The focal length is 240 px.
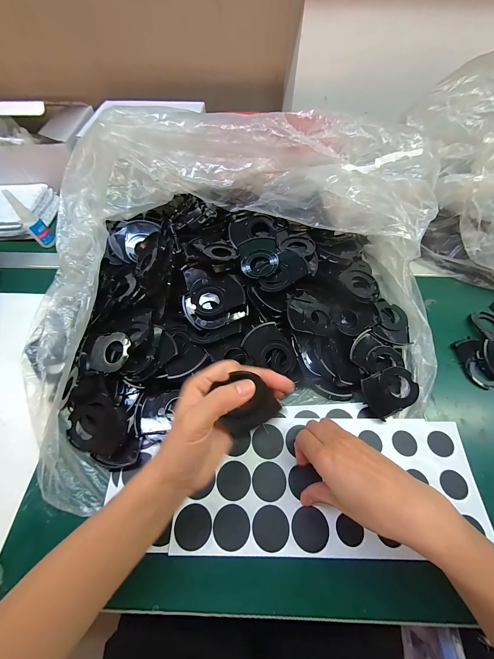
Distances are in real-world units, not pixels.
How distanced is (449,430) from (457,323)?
19.1 cm

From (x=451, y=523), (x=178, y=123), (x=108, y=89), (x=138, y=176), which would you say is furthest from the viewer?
(x=108, y=89)

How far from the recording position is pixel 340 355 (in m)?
0.35

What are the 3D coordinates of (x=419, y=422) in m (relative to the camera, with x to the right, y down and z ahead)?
(0.225, 0.122, 0.315)

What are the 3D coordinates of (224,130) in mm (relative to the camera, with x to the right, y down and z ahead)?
(-31, -282, 342)

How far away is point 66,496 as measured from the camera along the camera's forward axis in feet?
0.90

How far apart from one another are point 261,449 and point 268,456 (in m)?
0.01

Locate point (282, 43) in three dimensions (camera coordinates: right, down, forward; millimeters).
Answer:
(207, -1681, 1415)

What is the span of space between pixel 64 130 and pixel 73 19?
3.648 feet

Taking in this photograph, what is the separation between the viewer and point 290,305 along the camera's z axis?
13.35 inches

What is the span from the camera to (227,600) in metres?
0.25

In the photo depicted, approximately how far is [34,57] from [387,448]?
1845 mm

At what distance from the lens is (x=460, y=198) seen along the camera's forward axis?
401 mm

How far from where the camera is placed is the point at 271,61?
149.3cm

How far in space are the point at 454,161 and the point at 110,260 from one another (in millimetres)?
633

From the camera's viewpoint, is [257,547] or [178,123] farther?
[178,123]

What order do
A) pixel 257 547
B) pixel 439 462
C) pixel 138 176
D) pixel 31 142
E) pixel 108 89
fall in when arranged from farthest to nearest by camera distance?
pixel 108 89, pixel 31 142, pixel 138 176, pixel 439 462, pixel 257 547

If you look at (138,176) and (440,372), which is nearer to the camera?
(440,372)

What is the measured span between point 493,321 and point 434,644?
0.56 m

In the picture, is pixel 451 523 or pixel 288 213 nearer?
pixel 451 523

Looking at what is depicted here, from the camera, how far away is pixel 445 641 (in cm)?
40.4

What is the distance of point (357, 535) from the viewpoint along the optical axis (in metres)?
0.26

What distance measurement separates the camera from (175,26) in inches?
49.74
